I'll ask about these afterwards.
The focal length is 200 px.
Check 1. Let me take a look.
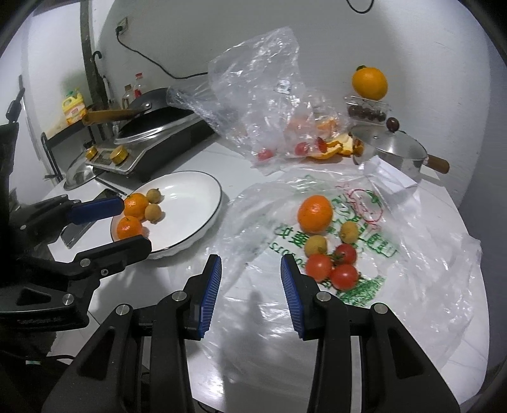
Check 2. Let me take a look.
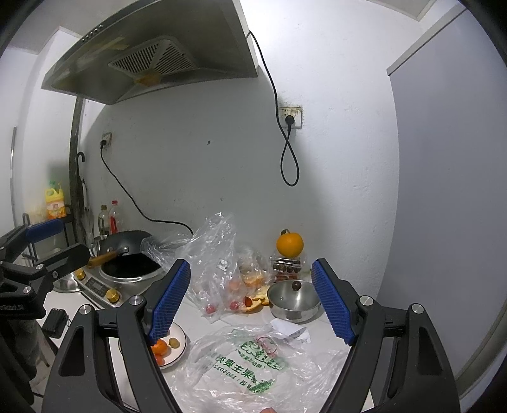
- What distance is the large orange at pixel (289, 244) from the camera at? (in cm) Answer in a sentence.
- Looking through the camera, the large orange at pixel (289, 244) is about 64.4 cm away.
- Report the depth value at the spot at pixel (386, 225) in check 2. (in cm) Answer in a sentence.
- Seen from the camera, the spot at pixel (386, 225) in check 2 lies at a depth of 69.5 cm.
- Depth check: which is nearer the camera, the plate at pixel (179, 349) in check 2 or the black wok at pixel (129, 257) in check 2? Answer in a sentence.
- The plate at pixel (179, 349) in check 2 and the black wok at pixel (129, 257) in check 2 differ in depth, and the closer of them is the plate.
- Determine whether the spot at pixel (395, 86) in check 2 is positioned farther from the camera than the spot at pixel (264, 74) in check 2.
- nope
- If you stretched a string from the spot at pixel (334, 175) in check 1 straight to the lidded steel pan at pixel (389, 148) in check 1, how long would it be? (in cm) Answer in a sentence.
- Between the spot at pixel (334, 175) in check 1 and the lidded steel pan at pixel (389, 148) in check 1, the distance is 14.3 cm.
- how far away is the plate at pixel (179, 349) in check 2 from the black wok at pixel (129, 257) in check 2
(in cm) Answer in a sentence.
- Taking depth into account, the black wok at pixel (129, 257) in check 2 and the plate at pixel (179, 349) in check 2 are 40.2 cm apart.
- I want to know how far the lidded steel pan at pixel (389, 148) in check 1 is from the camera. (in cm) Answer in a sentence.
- Seen from the camera, the lidded steel pan at pixel (389, 148) in check 1 lies at a depth of 26.4 cm.
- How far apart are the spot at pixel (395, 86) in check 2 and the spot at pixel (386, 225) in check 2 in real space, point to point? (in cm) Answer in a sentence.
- The distance separating the spot at pixel (395, 86) in check 2 and the spot at pixel (386, 225) in check 2 is roughly 56.4 cm.
